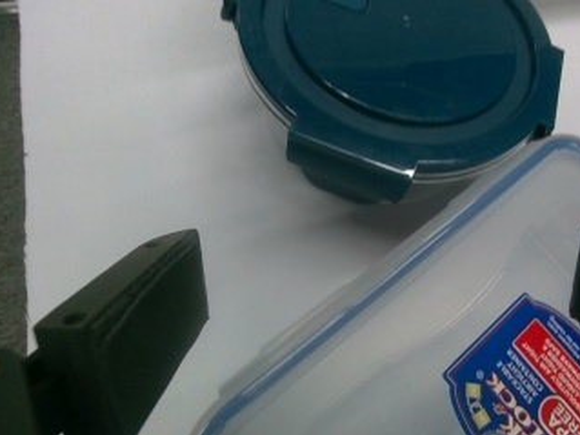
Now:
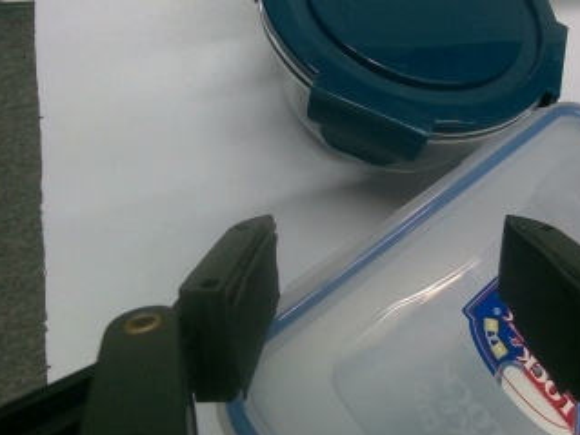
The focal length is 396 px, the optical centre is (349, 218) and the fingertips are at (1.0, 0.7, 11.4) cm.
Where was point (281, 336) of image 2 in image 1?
[250, 408]
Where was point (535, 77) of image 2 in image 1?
[529, 107]
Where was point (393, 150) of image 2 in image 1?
[377, 192]
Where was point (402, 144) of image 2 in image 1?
[386, 187]
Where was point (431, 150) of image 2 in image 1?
[419, 189]
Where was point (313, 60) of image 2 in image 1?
[291, 102]
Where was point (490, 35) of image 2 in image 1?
[481, 63]
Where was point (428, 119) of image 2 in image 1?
[413, 160]
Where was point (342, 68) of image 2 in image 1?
[322, 108]
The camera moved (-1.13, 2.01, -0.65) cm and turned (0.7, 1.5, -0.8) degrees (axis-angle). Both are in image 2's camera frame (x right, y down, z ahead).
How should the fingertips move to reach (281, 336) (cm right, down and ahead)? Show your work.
Same point in image 1: (250, 408)
Lens distortion: small
Without the rotation = (250, 408) rotated by (-0.7, -1.5, 0.8) degrees = (236, 414)
Parallax in y = 414 - 336 = 78 px
Pixels from centre = 414 - 218 = 196 px
Depth = (focal length * move down - pixels from centre * move ahead) / parallax = (396 * 2.01 - 196 * (-0.65)) / 78 = (795.96 - (-127.4)) / 78 = 923.36 / 78 = 11.8 cm
Right of the camera = (x - centre x) * depth / focal length = (281 - 349) * 11.8 / 396 = -2.0 cm
Down from the camera = (y - centre y) * depth / focal length = (336 - 218) * 11.8 / 396 = 3.5 cm
Offset = (right, down, depth) - fingertips = (-2.0, 3.5, 11.8) - (1.0, 0.7, 11.4) = (-3.0, 2.8, 0.4) cm
Between the fingers? no
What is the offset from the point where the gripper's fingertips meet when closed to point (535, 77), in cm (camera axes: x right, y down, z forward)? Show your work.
Same point in image 1: (529, 107)
Lens distortion: small
Without the rotation = (529, 107) rotated by (-0.7, -1.5, 0.8) degrees = (518, 116)
Parallax in y = 116 - 77 = 39 px
Pixels from centre = 116 - 218 = -102 px
Depth = (focal length * move down - pixels from centre * move ahead) / parallax = (396 * 2.01 - (-102) * (-0.65)) / 39 = (795.96 - 66.3) / 39 = 729.66 / 39 = 18.7 cm
Right of the camera = (x - centre x) * depth / focal length = (535 - 349) * 18.7 / 396 = 8.8 cm
Down from the camera = (y - centre y) * depth / focal length = (77 - 218) * 18.7 / 396 = -6.7 cm
Offset = (right, down, depth) - fingertips = (8.8, -6.7, 18.7) - (1.0, 0.7, 11.4) = (7.8, -7.4, 7.3) cm
Between the fingers? no
